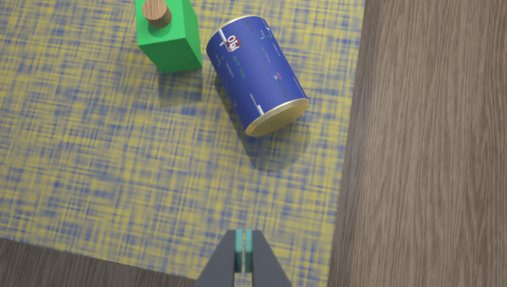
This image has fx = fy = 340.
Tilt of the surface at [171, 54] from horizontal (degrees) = 90
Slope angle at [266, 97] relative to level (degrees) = 7
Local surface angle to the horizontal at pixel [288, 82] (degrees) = 38
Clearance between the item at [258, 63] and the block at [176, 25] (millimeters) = 14
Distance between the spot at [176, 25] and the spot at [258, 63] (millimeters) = 95
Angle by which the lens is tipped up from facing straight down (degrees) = 12
